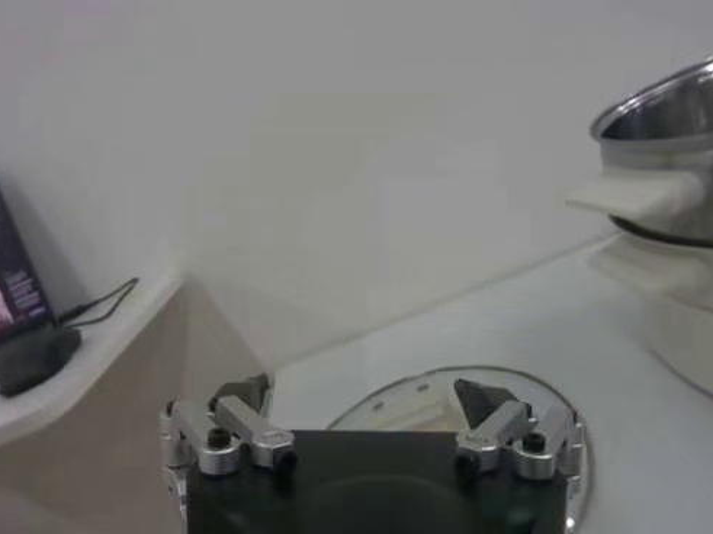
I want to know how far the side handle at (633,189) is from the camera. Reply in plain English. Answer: It's 12.3 inches away.
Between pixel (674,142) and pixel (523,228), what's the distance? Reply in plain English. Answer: About 16.0 inches.
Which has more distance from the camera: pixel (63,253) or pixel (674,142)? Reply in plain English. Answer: pixel (63,253)
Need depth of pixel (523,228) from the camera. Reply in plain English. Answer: 27.3 inches from the camera.
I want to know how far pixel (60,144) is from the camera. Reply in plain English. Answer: Estimated at 25.3 inches.
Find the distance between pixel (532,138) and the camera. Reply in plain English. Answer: Estimated at 25.9 inches.
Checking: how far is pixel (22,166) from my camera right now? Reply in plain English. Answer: It's about 25.6 inches away.
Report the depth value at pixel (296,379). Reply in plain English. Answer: 27.0 inches.
